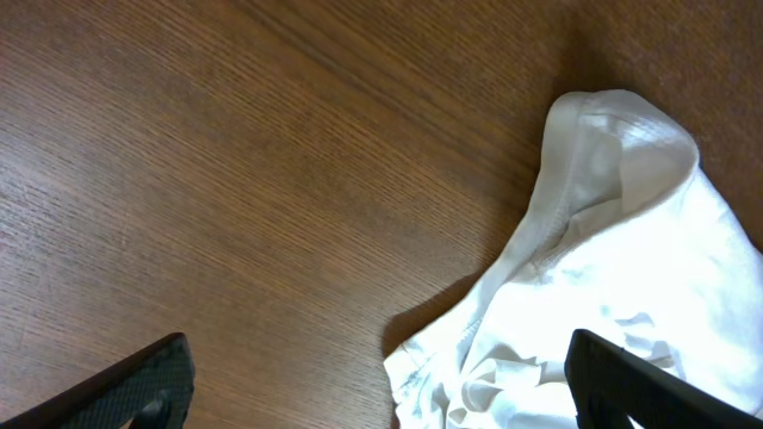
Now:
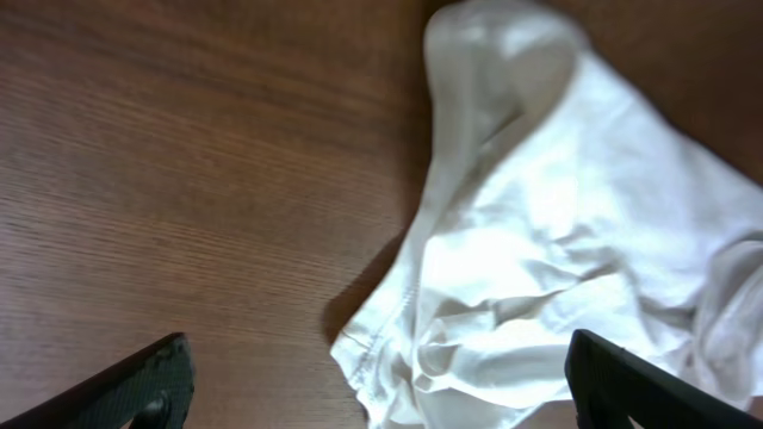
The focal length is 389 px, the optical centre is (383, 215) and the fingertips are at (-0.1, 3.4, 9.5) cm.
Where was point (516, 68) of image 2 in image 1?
[627, 159]
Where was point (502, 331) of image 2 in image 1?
[545, 390]
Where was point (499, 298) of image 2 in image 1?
[547, 359]
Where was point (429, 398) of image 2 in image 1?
out of view
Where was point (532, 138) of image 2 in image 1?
[625, 222]
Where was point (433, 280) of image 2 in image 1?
[494, 323]
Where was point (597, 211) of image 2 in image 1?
[665, 307]
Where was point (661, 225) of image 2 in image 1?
[727, 339]
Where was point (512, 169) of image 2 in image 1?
[600, 243]
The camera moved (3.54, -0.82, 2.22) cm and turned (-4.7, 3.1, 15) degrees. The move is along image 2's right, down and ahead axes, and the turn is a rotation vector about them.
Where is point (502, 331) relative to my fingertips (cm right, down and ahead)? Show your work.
Match in image 1: (545, 390)
Lens distortion: small
Without the rotation = (545, 390) rotated by (4.7, -3.1, -15) degrees = (550, 308)
Disparity in x = 550 − 502 = 48 px
Pixels from centre = 550 − 383 = 167 px
Depth = (focal length × move right − pixels from centre × move ahead) ÷ disparity = (389 × 3.54 − 167 × 2.22) ÷ 48 = (1377.06 − 370.74) ÷ 48 = 1006.32 ÷ 48 = 21.0 cm
Right of the camera = (x − centre x) × depth ÷ focal length = (502 − 383) × 21.0 ÷ 389 = 6.4 cm
Down from the camera = (y − centre y) × depth ÷ focal length = (331 − 215) × 21.0 ÷ 389 = 6.3 cm
From the fingertips = (right, down, depth) − fingertips = (6.4, 6.3, 21.0) − (-0.1, 3.4, 9.5) = (6.5, 2.9, 11.5) cm
Between the fingers? no
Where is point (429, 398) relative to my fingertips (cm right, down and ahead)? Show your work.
Match in image 1: out of view, so can't triangulate
Estimated depth ≈ 21.9 cm
Right of the camera = (x − centre x) × depth ÷ focal length = (429 − 383) × 21.9 ÷ 389 = 2.6 cm
Down from the camera = (y − centre y) × depth ÷ focal length = (398 − 215) × 21.9 ÷ 389 = 10.3 cm
From the fingertips = (right, down, depth) − fingertips = (2.6, 10.3, 21.9) − (-0.1, 3.4, 9.5) = (2.7, 6.9, 12.4) cm
Between the fingers? no
